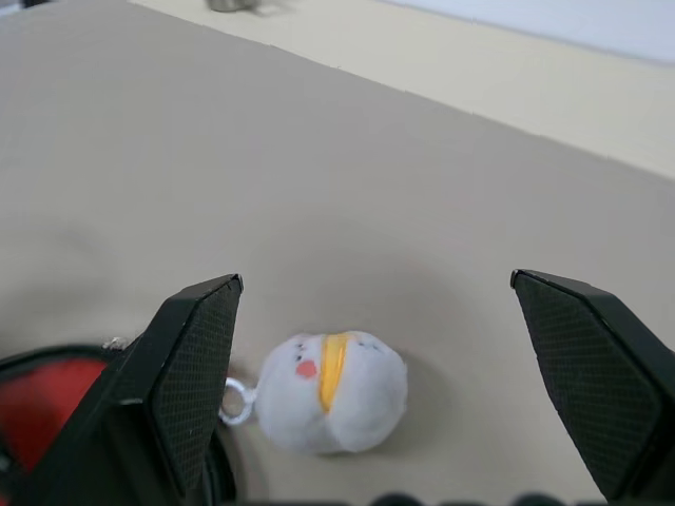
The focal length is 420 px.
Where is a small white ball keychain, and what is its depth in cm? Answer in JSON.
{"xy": [332, 389], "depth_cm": 16.5}
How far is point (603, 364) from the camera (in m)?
0.070
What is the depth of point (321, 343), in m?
0.180
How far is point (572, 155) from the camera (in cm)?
32.3
